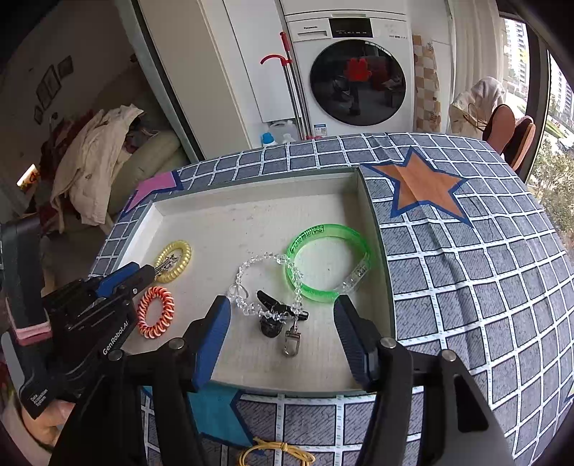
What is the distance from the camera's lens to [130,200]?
1.271 ft

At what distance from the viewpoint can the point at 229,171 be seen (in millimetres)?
338

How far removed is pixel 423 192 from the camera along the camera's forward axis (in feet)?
0.73

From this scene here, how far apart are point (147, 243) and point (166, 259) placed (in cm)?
7.1

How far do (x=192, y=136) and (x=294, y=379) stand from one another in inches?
43.11

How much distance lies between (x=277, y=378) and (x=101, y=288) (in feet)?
0.56

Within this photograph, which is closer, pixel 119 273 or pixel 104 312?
pixel 104 312

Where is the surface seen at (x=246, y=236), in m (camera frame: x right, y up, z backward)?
(-0.037, 0.009, -0.236)

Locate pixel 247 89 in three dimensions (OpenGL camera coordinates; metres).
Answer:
(-0.174, 0.802, -0.921)

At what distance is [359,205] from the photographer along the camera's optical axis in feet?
0.73

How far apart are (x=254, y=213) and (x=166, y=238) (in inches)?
5.07

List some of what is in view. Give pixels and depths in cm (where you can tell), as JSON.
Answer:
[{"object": "orange star", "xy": [420, 190], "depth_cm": 22.4}, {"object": "shallow white tray", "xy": [251, 215], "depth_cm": 25.4}, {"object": "green bangle", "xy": [325, 229]}, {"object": "yellow cord", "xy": [276, 452]}, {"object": "orange coil ring", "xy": [156, 317]}, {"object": "crystal bead bracelet", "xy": [266, 256]}]

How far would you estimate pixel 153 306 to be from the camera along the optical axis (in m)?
0.20

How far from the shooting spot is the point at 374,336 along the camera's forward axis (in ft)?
0.25

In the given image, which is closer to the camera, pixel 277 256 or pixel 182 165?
pixel 277 256

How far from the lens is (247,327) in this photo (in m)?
0.17

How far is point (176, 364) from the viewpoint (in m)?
0.06

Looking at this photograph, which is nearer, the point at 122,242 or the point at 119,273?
the point at 119,273
